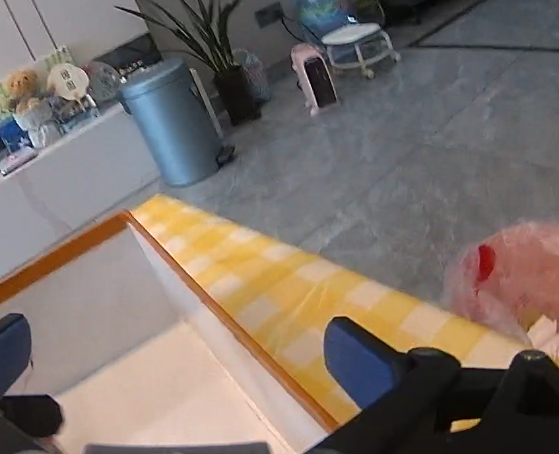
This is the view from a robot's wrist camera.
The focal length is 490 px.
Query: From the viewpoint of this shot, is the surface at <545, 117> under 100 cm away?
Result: no
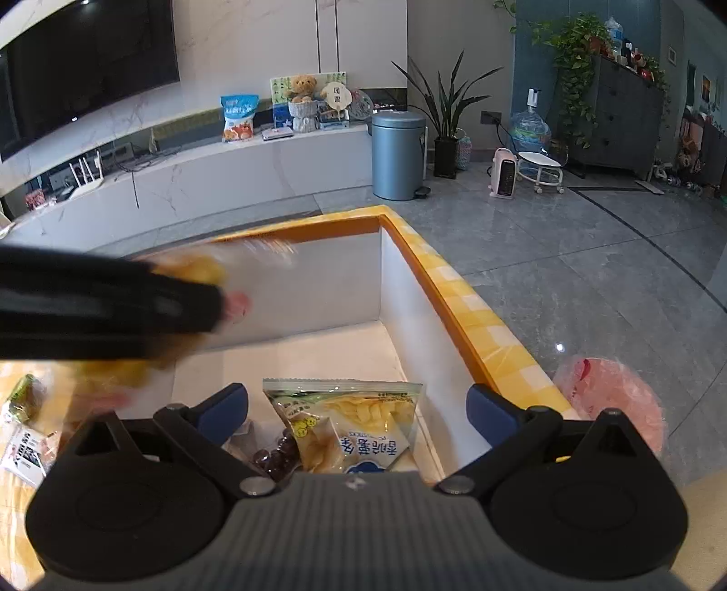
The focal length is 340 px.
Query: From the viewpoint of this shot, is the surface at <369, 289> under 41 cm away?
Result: yes
